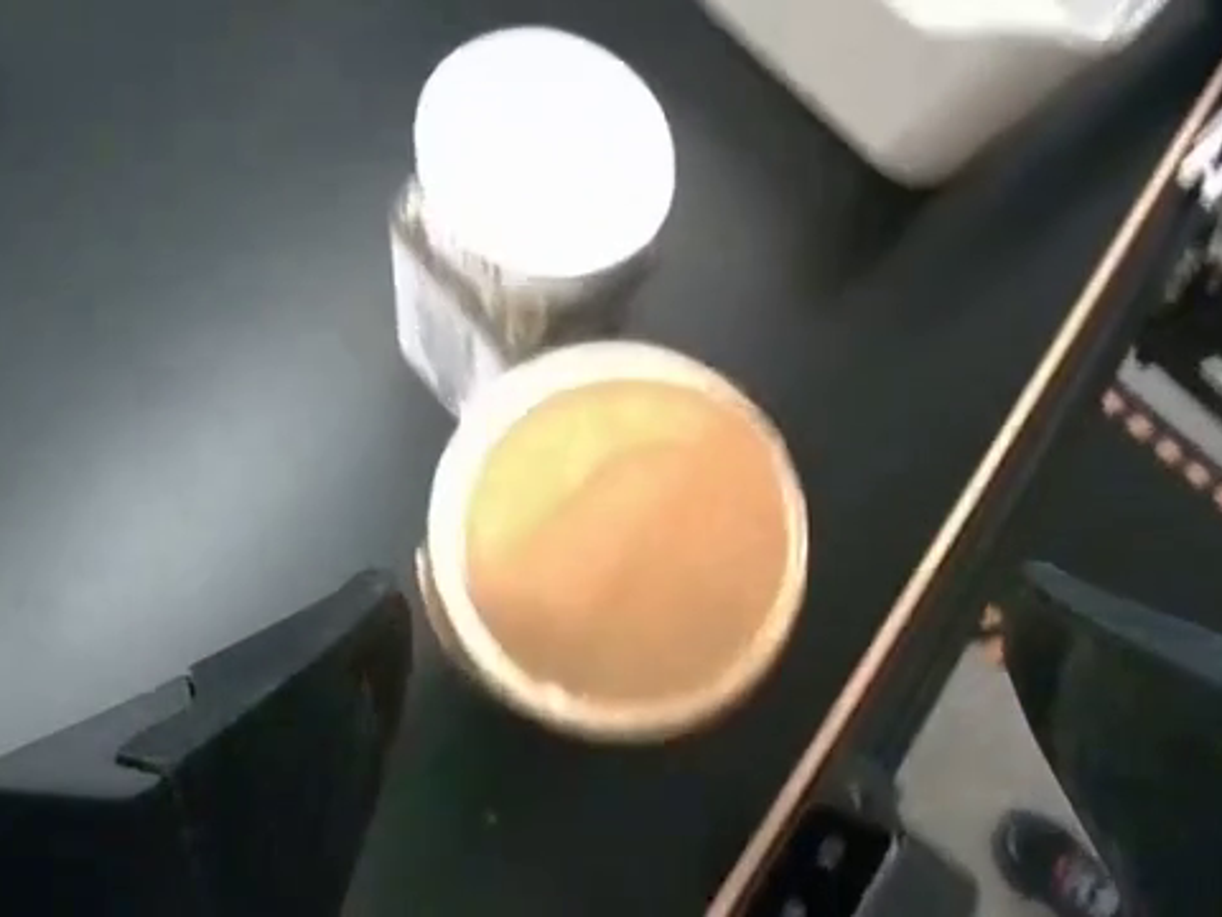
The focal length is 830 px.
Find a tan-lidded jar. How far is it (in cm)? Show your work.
Position in the image: (614, 536)
Edges: (534, 717), (702, 365)
Apparent size = sqrt((702 - 534)^2 + (717 - 365)^2) = 390 px
Actual size ≈ 6.4 cm
Distance from the camera = focal length * actual size / apparent size = 830 * 6.4 / 390 = 13.6 cm
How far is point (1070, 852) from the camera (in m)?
0.244
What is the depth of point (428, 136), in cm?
14.1
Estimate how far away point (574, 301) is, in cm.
15.0
